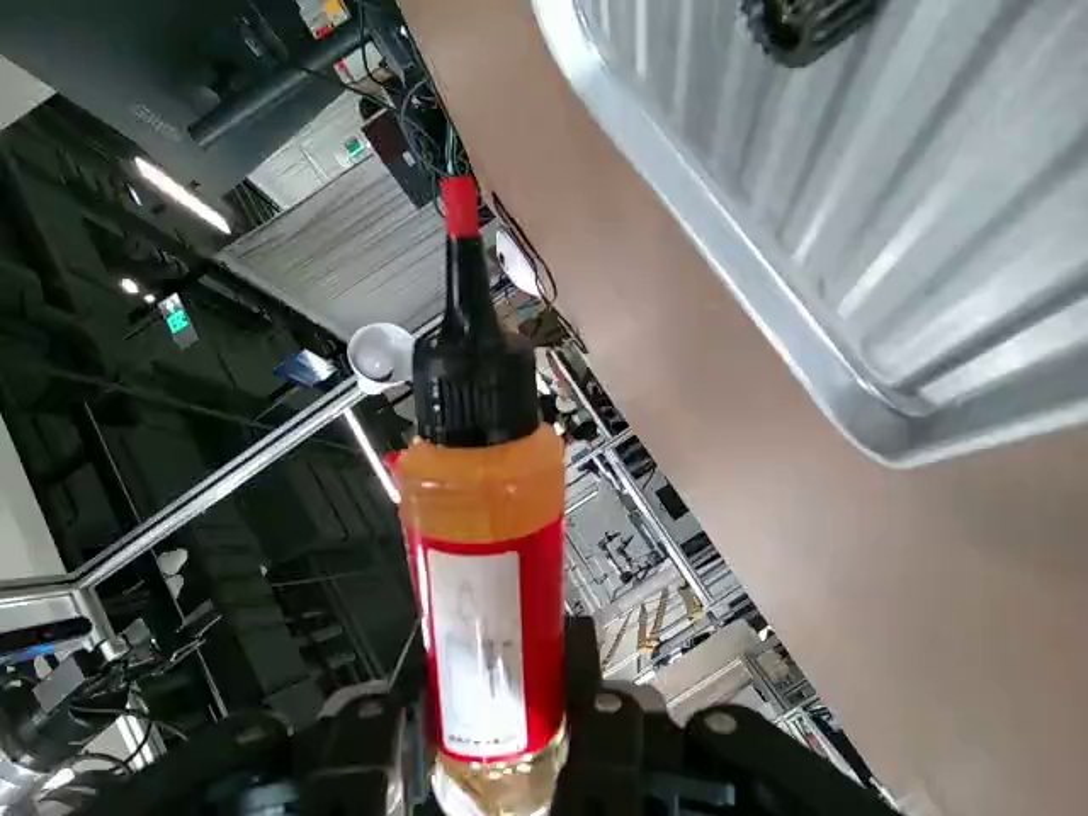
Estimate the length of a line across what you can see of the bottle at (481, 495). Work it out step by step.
Real span ≈ 2.8 cm
Edges: (402, 496), (563, 495)
Apparent span = √((563 − 402)² + (496 − 495)²) = 161 px
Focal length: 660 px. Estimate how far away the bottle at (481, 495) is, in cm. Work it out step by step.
Distance = focal length × real span ÷ apparent span = 660 × 2.8 ÷ 161 = 11.5 cm
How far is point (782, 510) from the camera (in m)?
0.446
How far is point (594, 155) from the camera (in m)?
0.338
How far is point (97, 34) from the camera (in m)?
0.807
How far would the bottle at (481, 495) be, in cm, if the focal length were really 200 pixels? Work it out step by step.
Distance = focal length × real span ÷ apparent span = 200 × 2.8 ÷ 161 = 3.5 cm
